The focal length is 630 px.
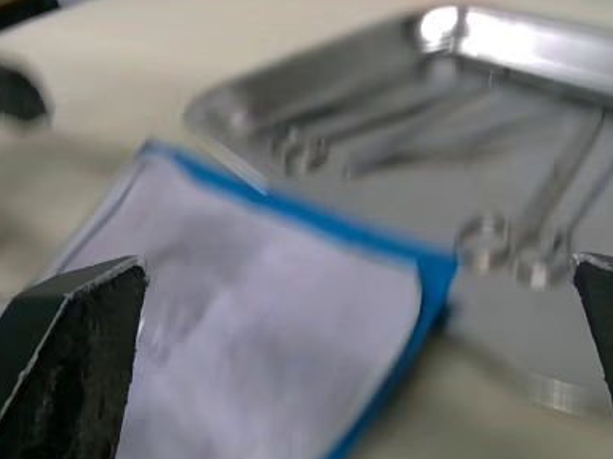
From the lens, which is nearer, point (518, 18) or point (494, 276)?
point (494, 276)

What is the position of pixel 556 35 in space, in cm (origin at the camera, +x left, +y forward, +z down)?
(-14.5, 36.4, -11.3)

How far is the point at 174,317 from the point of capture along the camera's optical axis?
25.0 cm

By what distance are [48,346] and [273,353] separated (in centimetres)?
16.5

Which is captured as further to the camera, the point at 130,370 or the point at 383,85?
the point at 383,85

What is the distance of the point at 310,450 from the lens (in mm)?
197

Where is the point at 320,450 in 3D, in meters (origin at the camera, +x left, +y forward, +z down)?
(-0.004, 0.196, 0.070)

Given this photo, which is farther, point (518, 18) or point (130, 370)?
point (518, 18)

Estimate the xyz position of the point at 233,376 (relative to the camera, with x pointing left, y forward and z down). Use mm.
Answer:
(26, 224, 53)

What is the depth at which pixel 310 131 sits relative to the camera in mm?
379

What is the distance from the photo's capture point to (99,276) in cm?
8.4

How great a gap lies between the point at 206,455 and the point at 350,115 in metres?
0.245

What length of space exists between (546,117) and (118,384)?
0.323 metres

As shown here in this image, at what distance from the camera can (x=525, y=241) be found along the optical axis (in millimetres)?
252

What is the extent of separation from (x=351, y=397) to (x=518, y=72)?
27.0cm

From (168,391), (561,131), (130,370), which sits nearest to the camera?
(130,370)

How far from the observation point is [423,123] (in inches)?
14.57

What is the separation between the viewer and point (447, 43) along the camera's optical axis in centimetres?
43.1

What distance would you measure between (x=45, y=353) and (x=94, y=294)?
1.5cm

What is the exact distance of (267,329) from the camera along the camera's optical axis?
23.4 cm

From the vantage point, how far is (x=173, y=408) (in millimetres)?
222

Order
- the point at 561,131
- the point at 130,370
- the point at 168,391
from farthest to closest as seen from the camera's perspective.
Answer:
the point at 561,131 → the point at 168,391 → the point at 130,370

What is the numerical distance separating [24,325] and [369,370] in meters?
0.156
